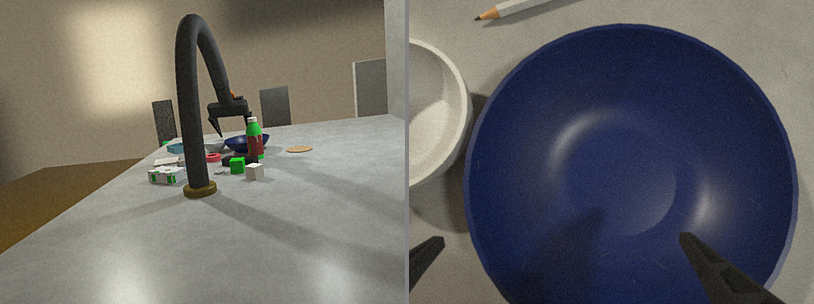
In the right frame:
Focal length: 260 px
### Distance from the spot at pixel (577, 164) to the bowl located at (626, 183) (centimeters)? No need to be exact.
Around 4 centimeters.

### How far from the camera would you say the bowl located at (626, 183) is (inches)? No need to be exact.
7 inches or so.

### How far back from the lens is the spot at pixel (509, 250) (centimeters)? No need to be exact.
Around 14 centimeters.

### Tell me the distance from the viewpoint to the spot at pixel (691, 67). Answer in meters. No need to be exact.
It's about 0.17 meters away.

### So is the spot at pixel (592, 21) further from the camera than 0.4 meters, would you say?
No

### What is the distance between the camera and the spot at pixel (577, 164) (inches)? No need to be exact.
Its depth is about 7 inches.

